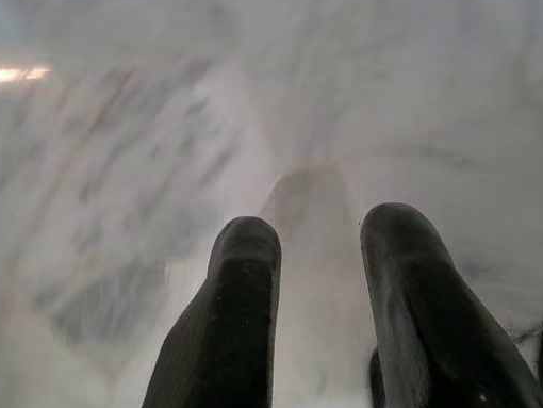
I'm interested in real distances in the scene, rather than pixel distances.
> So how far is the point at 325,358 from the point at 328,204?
22.2 cm
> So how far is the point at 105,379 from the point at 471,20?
85.1 cm
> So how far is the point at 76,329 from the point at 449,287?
69.1 cm
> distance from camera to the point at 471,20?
76.2 cm
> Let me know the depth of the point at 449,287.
6.6 cm
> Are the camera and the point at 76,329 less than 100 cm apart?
yes
